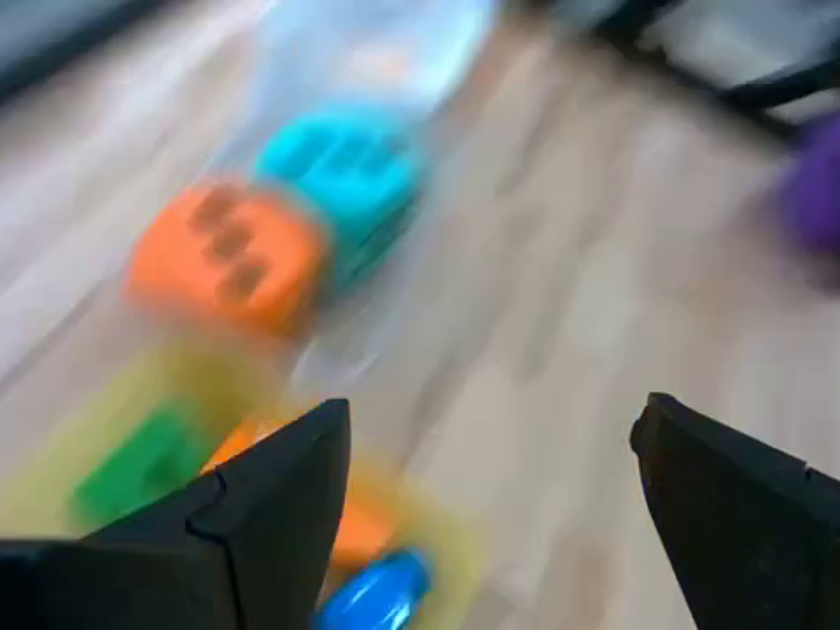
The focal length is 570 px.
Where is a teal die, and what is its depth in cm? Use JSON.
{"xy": [342, 158], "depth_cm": 31.1}
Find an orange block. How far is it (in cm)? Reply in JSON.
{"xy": [230, 252], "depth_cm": 26.5}
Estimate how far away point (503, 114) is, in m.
0.497
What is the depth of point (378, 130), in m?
0.328
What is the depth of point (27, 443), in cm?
27.9
